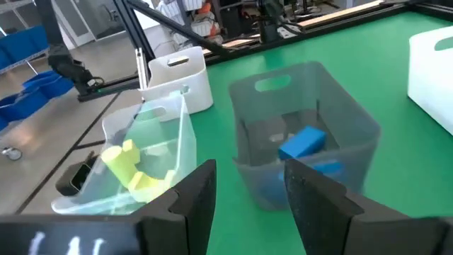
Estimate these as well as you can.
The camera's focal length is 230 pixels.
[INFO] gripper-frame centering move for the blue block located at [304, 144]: 8.8 centimetres to the right, 6.6 centimetres down
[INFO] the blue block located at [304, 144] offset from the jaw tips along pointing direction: 17.0 centimetres
